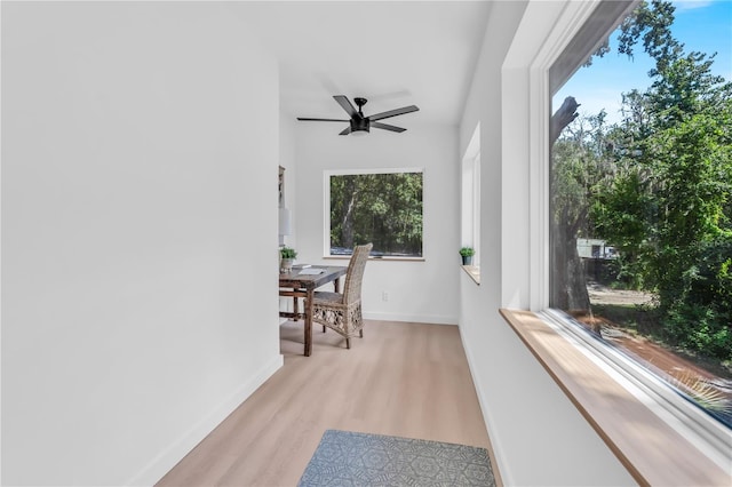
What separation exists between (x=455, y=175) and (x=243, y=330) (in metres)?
3.02

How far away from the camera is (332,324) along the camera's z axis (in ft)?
10.9

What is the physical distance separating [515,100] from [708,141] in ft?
3.52

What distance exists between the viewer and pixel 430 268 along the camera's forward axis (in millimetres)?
4238

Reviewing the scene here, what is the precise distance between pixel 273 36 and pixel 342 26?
512mm

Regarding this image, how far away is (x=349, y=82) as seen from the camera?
2.97 m

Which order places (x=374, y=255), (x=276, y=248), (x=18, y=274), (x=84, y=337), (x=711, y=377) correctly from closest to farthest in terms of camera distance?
(x=711, y=377), (x=18, y=274), (x=84, y=337), (x=276, y=248), (x=374, y=255)

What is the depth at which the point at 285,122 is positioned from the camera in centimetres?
407

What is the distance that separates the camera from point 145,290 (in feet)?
4.89

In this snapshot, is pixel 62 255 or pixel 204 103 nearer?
pixel 62 255

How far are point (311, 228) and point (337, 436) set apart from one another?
117 inches

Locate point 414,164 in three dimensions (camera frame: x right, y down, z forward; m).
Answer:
(0.60, -0.99, 4.22)

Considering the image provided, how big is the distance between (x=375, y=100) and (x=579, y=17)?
238cm

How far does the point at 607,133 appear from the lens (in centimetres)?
100

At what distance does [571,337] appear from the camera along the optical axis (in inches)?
45.5

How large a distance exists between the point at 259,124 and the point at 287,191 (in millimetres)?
1838

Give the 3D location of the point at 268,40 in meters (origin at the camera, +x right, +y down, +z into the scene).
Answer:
(-0.69, -1.43, 2.39)

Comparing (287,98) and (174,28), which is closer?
(174,28)

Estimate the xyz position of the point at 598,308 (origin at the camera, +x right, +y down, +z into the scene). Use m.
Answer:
(0.71, 0.20, 1.04)

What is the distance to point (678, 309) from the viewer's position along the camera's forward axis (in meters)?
0.71

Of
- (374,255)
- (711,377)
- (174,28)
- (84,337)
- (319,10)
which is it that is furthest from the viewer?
(374,255)

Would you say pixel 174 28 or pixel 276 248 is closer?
pixel 174 28

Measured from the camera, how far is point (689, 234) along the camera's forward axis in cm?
68
